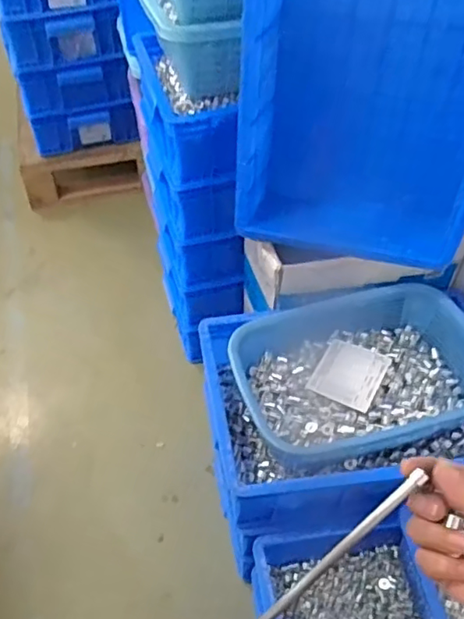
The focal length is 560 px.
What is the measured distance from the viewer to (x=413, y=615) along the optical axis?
704 millimetres

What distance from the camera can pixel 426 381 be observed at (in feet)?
2.75

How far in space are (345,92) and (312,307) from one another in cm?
28.6

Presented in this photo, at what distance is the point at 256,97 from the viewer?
2.653ft

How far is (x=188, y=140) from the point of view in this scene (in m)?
0.92

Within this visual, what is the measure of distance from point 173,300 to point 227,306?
148 mm

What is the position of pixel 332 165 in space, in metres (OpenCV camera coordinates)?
(0.142, -0.196, 0.899)

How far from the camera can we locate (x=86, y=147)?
5.281 ft

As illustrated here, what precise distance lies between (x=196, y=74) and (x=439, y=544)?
0.75 m

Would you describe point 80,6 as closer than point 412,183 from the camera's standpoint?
No

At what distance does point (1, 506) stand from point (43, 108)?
1.01 meters

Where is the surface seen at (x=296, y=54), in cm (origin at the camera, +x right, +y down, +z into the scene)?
(8.1, -32.3, 84.8)

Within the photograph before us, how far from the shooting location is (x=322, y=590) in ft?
2.44

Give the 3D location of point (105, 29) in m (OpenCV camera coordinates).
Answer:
(-0.300, -0.622, 1.449)

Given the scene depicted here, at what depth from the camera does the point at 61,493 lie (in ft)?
3.28

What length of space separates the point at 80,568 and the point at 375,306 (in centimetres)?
66.2

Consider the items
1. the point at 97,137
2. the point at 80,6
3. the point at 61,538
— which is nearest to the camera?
the point at 61,538

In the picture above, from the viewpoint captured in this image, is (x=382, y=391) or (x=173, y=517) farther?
(x=173, y=517)

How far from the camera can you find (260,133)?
859 mm

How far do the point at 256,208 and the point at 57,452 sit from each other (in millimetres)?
596

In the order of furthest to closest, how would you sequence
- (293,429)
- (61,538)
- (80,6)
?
(80,6), (61,538), (293,429)

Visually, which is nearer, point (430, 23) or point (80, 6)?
point (430, 23)

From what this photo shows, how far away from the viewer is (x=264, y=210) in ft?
3.04
